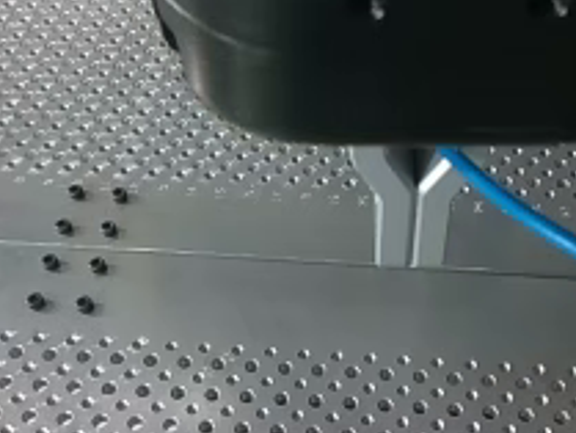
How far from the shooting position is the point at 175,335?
512 millimetres

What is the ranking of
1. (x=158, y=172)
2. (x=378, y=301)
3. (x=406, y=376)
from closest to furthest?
(x=406, y=376) → (x=378, y=301) → (x=158, y=172)

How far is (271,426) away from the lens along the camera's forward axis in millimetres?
471

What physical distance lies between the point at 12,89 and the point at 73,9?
0.337 feet

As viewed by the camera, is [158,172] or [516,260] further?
[158,172]

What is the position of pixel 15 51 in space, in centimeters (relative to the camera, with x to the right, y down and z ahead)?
(-21.8, -13.2, 69.0)

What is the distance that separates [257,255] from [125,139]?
14.7cm

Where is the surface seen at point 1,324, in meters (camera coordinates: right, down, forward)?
(-0.173, 0.065, 0.523)

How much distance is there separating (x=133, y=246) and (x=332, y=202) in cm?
13.5

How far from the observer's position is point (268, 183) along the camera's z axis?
23.13 inches

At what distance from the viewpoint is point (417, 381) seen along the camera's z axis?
484 millimetres

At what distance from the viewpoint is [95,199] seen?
58.4 centimetres

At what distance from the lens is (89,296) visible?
1.748 ft

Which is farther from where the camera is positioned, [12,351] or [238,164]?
[238,164]

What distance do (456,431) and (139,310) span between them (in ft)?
0.672

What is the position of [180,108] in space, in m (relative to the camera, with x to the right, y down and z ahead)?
(-0.081, -0.081, 0.641)

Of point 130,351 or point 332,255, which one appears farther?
point 332,255

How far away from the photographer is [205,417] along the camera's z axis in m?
0.477

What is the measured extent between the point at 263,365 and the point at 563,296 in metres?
0.193

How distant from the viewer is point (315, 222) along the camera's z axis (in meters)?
0.564

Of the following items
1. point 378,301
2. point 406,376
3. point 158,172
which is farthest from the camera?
point 158,172

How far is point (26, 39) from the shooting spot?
0.698 m

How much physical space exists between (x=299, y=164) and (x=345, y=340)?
15.0 centimetres
